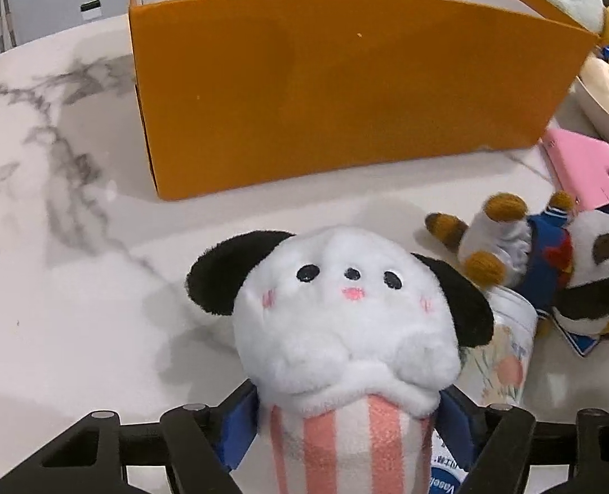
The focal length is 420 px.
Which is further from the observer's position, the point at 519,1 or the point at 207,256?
the point at 519,1

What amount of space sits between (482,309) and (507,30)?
166 mm

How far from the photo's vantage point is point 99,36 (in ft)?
1.187

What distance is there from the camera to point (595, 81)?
1.024ft

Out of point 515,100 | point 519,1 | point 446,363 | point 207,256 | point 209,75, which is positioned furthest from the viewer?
point 519,1

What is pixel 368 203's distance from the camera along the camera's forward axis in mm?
243

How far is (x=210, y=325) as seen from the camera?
0.187 metres

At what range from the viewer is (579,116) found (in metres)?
0.361

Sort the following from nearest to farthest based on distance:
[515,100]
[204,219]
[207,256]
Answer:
[207,256] → [204,219] → [515,100]

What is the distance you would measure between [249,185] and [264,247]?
10.2 centimetres

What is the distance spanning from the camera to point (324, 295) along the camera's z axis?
0.116 m

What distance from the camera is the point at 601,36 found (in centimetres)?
52.0

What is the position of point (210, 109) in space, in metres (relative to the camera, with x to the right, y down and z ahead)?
(-0.045, -0.066, 0.190)

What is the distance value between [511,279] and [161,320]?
0.163 meters

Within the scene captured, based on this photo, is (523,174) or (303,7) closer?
(303,7)

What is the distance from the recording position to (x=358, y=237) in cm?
13.0

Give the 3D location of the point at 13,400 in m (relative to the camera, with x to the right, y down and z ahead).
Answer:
(-0.141, 0.067, 0.153)

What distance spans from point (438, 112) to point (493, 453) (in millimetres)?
215

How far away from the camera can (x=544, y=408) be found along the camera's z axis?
0.561 feet

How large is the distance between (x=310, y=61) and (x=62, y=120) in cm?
20.8

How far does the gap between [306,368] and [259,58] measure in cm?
13.8

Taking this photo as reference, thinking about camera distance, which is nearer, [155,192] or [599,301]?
[599,301]

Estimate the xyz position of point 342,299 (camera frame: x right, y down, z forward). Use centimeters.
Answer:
(1.0, 1.4, 11.5)
